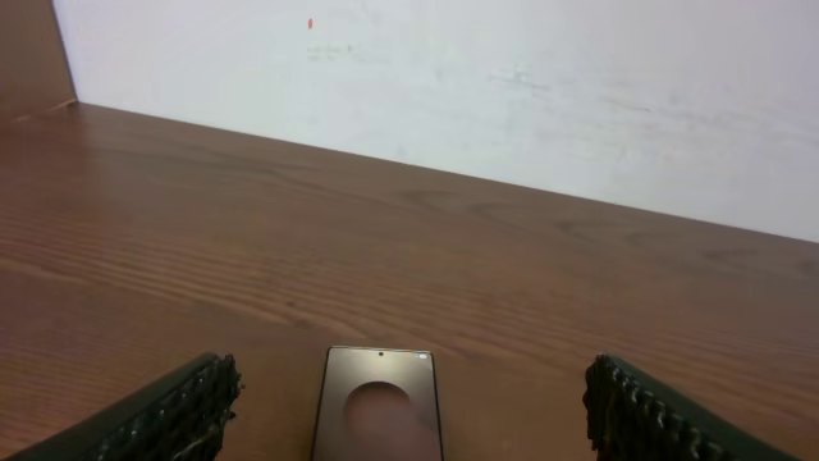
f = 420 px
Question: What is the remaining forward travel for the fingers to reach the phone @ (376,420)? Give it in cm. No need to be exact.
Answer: Still 11cm.

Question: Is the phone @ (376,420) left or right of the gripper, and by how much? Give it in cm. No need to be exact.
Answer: Something like 2cm left.

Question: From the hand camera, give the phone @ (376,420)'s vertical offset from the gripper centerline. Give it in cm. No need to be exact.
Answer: Approximately 15cm down.

